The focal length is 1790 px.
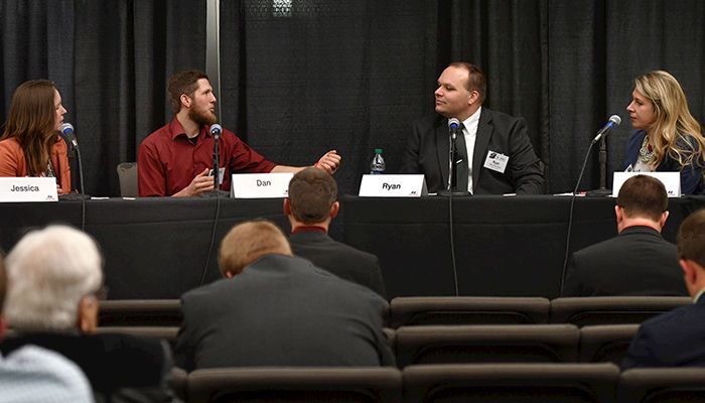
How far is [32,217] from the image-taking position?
25.1 ft

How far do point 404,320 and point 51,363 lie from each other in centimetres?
245

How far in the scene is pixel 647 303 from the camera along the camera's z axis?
4893mm

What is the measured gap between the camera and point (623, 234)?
6.24 m

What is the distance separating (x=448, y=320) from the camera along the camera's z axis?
5.03 meters

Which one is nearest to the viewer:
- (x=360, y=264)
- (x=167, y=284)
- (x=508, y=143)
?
(x=360, y=264)

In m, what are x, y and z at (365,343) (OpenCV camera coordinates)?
(0.03, 0.34, 4.26)

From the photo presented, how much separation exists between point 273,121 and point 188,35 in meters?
0.74

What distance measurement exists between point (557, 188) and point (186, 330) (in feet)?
21.7

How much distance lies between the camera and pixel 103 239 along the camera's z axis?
777cm

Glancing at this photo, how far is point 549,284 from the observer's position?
795cm

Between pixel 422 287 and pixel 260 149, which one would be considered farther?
pixel 260 149

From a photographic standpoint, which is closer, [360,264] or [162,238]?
[360,264]

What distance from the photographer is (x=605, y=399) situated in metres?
3.58

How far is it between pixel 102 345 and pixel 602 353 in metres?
1.63

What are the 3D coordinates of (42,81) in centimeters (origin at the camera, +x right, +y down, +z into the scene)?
(-158, -62, 912)

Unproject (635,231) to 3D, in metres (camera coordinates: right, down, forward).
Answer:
(0.98, 0.10, 6.22)

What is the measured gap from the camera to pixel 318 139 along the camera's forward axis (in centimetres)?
1072

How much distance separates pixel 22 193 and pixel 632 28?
4.39 meters

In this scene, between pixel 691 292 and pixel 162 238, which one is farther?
pixel 162 238

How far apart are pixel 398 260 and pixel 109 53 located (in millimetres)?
3552

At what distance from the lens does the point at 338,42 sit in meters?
10.7

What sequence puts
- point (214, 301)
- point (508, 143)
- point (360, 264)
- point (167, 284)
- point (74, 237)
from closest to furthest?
point (74, 237) → point (214, 301) → point (360, 264) → point (167, 284) → point (508, 143)
